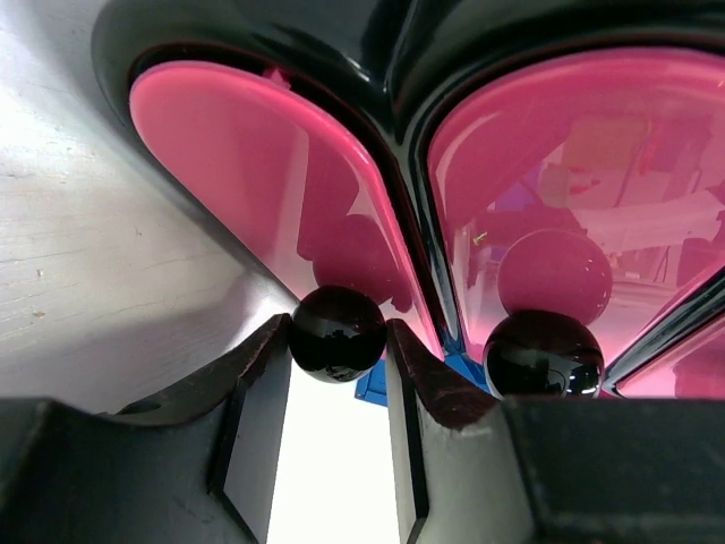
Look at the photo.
the surface at (133, 261) vs the surface at (365, 150), which is further away
the surface at (133, 261)
the surface at (365, 525) vs the surface at (489, 124), which is further away
the surface at (365, 525)
From where this photo was taken, how far away is the surface at (300, 22)? Report lengths in cm.
6.1 centimetres
What's the range from the camera to the surface at (324, 156)? Report lengths in cm.
7.7 centimetres
